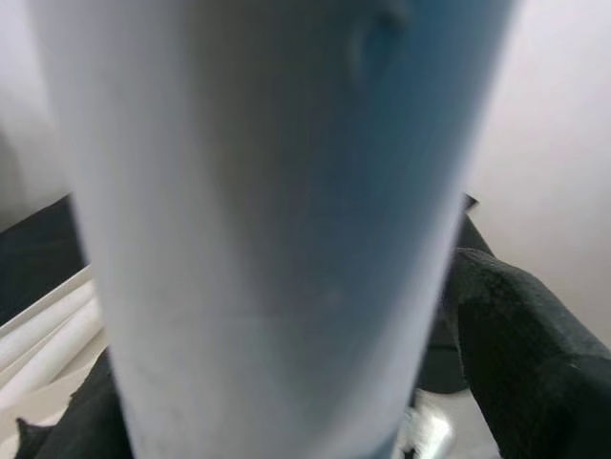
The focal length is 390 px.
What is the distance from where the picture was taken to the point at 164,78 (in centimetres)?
11.0

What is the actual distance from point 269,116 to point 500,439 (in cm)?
7.4

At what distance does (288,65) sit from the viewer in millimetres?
84

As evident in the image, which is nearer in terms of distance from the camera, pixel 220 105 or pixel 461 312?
pixel 461 312

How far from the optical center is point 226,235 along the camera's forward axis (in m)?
0.090

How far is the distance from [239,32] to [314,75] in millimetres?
20

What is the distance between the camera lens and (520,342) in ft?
0.219

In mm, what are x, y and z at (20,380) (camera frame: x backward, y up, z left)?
(-311, -122, 233)

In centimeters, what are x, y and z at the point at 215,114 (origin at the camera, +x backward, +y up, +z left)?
(-9.3, 2.7, 2.3)

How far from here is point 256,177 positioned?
88 mm

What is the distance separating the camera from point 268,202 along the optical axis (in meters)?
0.085

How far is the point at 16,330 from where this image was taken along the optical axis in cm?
34.6

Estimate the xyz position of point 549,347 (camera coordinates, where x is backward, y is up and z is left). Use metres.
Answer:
(-0.063, -0.019, -0.039)

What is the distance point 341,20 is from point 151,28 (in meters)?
0.059

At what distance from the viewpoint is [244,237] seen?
3.40 inches

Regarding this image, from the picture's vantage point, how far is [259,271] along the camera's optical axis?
0.082 m

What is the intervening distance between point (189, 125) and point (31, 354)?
0.333 metres

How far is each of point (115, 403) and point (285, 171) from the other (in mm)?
53

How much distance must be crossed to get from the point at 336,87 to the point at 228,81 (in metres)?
0.025
